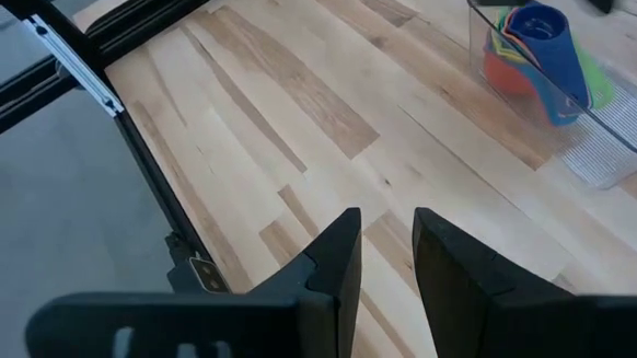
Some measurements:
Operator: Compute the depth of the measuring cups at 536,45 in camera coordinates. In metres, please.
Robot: 0.338 m
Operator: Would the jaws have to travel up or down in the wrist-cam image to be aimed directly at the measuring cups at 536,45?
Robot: up
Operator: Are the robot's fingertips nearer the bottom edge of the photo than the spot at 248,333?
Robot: no
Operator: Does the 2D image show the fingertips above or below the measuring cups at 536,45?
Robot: below
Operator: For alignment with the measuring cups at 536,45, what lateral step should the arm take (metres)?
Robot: right by 0.162 m
